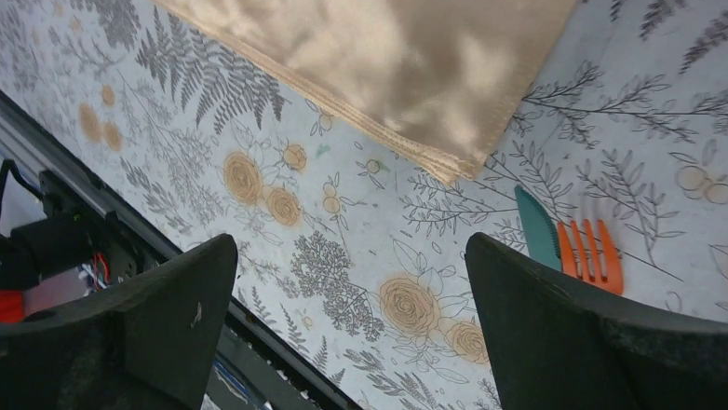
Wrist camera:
In this image, the orange fork at (612, 275) sits on the gripper's right.
